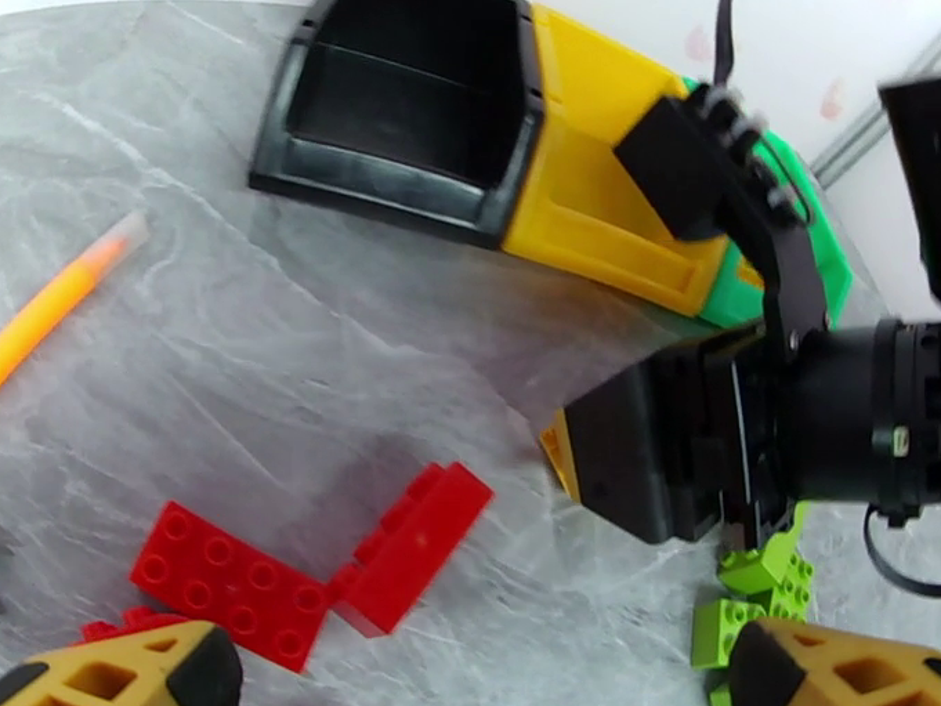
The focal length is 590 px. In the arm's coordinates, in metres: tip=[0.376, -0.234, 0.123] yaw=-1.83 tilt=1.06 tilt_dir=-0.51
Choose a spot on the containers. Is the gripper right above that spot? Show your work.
Containers: pixel (582, 191)
Going straight down, the gripper lands at: (355, 665)
Gap right in the image ≈ 0.115 m
Gap up in the image ≈ 0.278 m
Image right, in the arm's axes = (cos(yaw), sin(yaw)) = (cos(-1.83), sin(-1.83)) = (-0.256, -0.967)
Image up, in the arm's axes = (-sin(yaw), cos(yaw)) = (0.967, -0.256)
Move = gap right * image right + gap up * image up = 0.115 * (-0.256, -0.967) + 0.278 * (0.967, -0.256) = (0.239, -0.182) m
Target = tip + move = (0.376, -0.234) + (0.239, -0.182) = (0.615, -0.416) m
Length of the move = sqrt(0.239^2 + (-0.182)^2) = 0.300 m
Lined up (within 0.02 m)? 0.300 >= 0.02, so no
